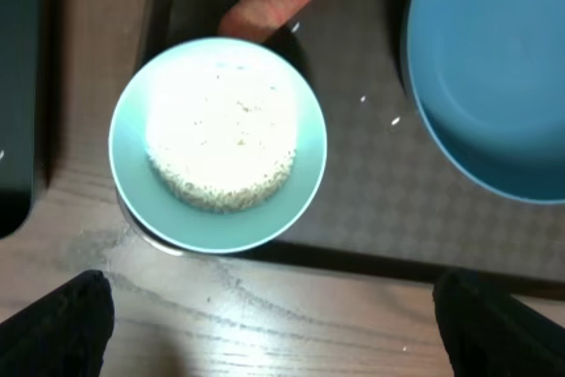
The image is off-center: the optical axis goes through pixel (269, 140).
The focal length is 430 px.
In mm, how far is the light-blue cup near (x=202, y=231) from the fingertips along x, y and z, given camera axes x right, y down, z forward? Positive values mean it lies in that axis's positive direction from the fingertips.
Answer:
-40, 21, 161
